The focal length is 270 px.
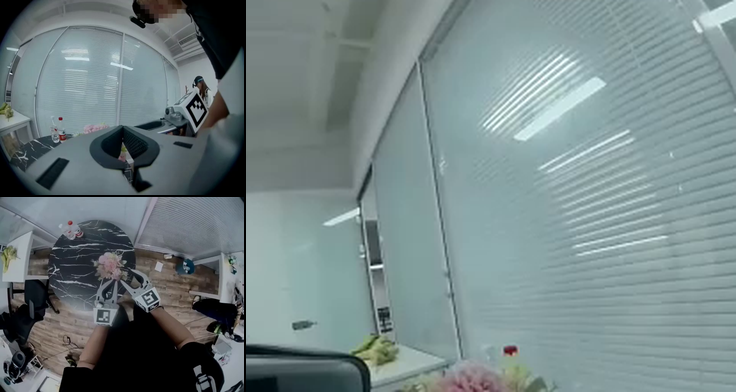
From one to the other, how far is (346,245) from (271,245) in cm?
81.6

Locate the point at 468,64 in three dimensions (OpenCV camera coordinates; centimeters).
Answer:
(-8.3, -55.0, 115.3)

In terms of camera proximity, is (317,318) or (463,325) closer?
(463,325)

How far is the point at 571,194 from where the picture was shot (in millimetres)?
701

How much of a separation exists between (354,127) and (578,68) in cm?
290.2

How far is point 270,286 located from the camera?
2.117 meters

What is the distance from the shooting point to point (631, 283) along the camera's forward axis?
1.755 ft

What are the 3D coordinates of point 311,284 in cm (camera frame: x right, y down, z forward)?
(-190.0, 80.7, 235.0)

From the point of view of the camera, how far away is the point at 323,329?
221.2cm

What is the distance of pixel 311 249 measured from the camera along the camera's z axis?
251.2 cm

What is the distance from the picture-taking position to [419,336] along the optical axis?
142.4cm

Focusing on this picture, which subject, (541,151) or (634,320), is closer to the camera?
(634,320)

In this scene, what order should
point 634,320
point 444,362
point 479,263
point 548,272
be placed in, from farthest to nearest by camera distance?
point 444,362 > point 479,263 > point 548,272 > point 634,320

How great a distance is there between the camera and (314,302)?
90.11 inches

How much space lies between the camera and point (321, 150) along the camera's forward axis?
3079mm

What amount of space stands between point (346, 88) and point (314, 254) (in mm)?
1926

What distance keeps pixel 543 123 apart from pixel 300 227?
284.6 cm

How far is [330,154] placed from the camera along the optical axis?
3.109m

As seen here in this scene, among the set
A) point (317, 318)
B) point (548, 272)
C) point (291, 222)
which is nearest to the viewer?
point (548, 272)

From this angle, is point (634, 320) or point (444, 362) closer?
point (634, 320)

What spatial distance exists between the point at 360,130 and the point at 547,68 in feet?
7.973

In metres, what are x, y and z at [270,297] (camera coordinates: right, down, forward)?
(-2.251, 0.847, 2.069)

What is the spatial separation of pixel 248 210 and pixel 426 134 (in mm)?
2447
